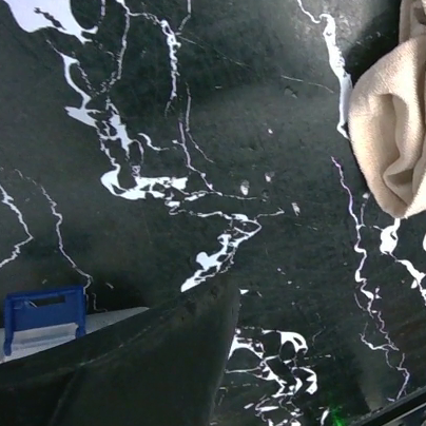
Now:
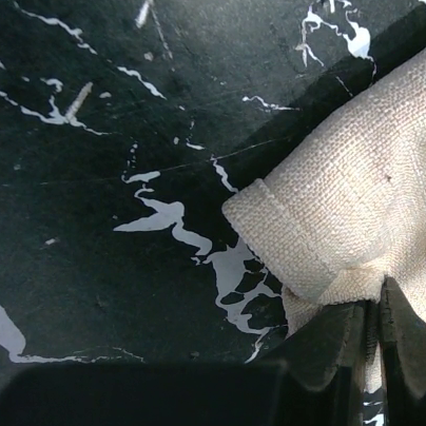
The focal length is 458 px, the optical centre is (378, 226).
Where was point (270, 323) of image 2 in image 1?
out of view
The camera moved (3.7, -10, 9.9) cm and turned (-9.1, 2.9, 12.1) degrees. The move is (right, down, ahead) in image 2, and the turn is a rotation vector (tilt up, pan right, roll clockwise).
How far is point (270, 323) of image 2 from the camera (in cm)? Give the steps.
In image 1: out of view, so can't triangulate
Depth by eye: about 14.1 cm
